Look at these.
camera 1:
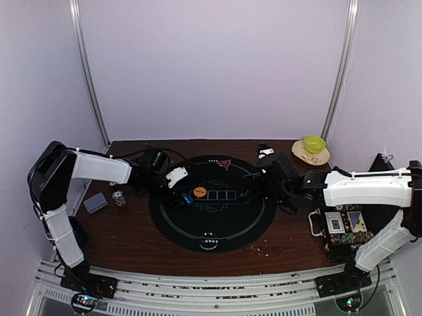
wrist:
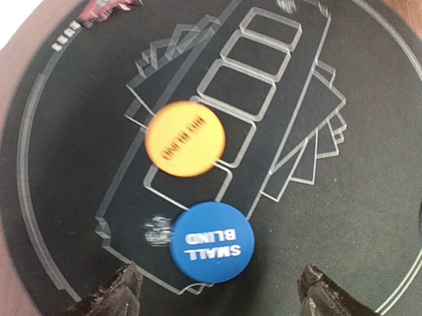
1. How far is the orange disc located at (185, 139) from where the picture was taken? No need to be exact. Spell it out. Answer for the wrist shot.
Fourteen centimetres.
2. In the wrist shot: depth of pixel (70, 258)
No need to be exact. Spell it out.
Thirteen centimetres.
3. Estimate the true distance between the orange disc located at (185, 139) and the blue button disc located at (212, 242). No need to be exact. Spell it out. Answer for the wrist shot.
Seven centimetres.
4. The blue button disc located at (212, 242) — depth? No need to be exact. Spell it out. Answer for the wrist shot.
Twelve centimetres.
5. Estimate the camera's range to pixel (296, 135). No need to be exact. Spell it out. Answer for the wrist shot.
Fourteen centimetres.
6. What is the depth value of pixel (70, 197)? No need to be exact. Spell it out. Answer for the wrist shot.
Fourteen centimetres.
